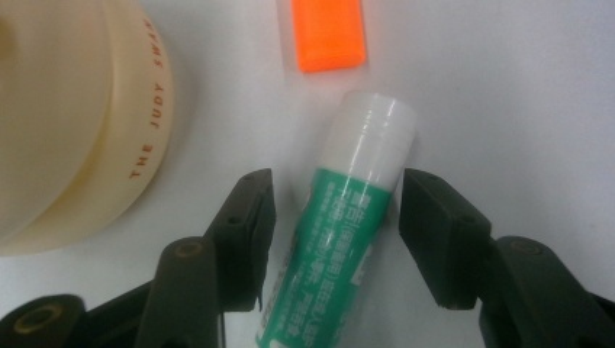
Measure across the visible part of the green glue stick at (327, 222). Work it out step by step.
Physical size ≈ 2.3 cm
Edge pixels: (301, 213), (372, 239)
Size in pixels = √((372 − 301)² + (239 − 213)²) = 76 px
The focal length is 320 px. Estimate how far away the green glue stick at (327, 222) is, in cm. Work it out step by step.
Distance = focal length × physical size / size in pixels = 320 × 2.3 / 76 = 9.7 cm
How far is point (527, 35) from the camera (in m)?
0.115
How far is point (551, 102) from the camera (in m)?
0.113
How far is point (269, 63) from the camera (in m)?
0.121
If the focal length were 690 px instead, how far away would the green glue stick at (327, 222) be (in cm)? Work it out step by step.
Distance = focal length × physical size / size in pixels = 690 × 2.3 / 76 = 20.9 cm
